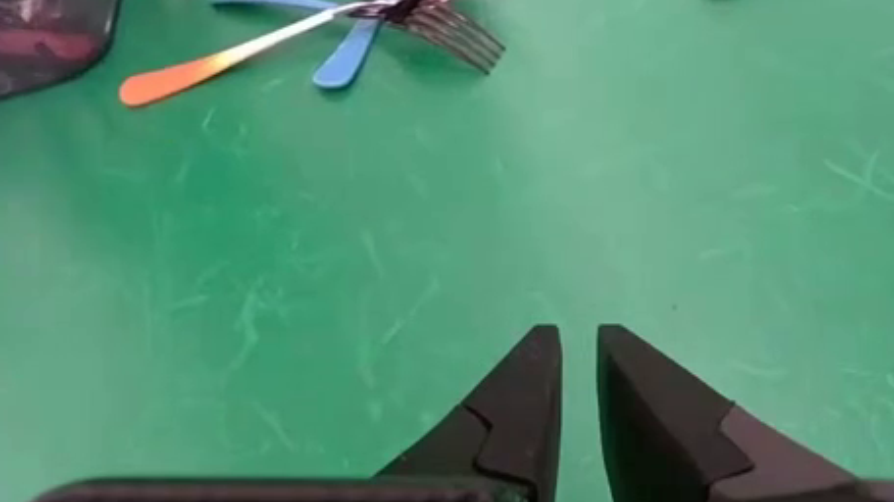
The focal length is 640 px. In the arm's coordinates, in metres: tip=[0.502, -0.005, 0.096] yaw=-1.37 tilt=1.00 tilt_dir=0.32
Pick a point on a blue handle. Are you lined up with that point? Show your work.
Blue handle: at (338, 73)
Going straight down, the gripper lands at: (614, 492)
Error right in the picture ≈ -0.108 m
Error up in the picture ≈ 0.183 m
Picture right, in the arm's axes = (cos(yaw), sin(yaw)) = (cos(-1.37), sin(-1.37)) = (0.199, -0.980)
Picture up, in the arm's axes = (-sin(yaw), cos(yaw)) = (0.980, 0.199)
Move = error right × picture right + error up × picture up = -0.108 × (0.199, -0.980) + 0.183 × (0.980, 0.199) = (0.158, 0.142) m
New position = tip + move = (0.502, -0.005) + (0.158, 0.142) = (0.660, 0.137) m
Distance to move = √(0.158² + 0.142²) = 0.212 m
Lined up (within 0.02 m)? 0.212 ≥ 0.02, so no
